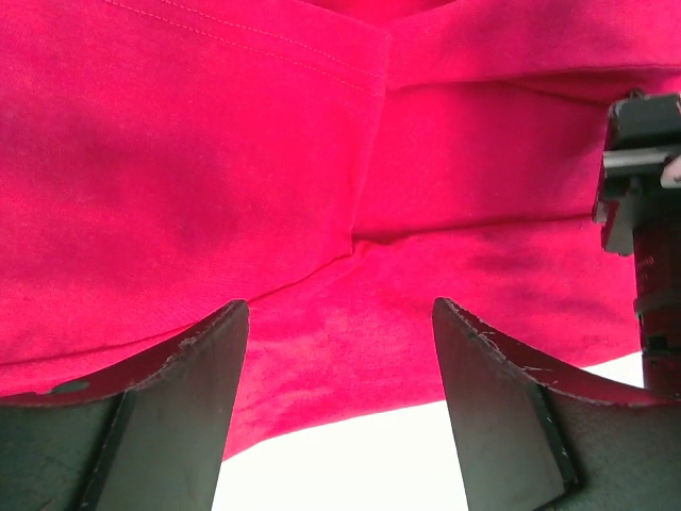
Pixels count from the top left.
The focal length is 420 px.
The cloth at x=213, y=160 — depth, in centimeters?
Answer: Approximately 16.8 centimeters
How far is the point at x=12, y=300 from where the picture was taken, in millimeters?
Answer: Approximately 156 millimeters
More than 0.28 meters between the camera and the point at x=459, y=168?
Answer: Nope
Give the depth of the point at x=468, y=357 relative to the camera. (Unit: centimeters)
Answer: Approximately 10.9 centimeters
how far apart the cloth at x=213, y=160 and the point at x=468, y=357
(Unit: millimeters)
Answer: Approximately 123 millimeters
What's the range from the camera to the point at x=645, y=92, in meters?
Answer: Approximately 0.239 meters
